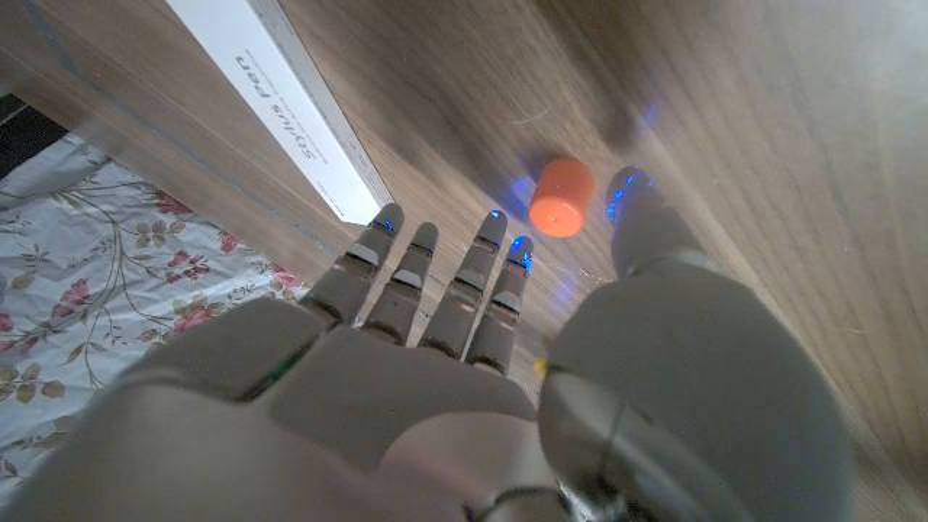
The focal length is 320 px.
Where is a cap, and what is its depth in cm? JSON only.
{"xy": [563, 196], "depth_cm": 14.2}
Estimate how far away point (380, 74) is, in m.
0.160
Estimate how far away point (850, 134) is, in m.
0.102
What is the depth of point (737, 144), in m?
0.118
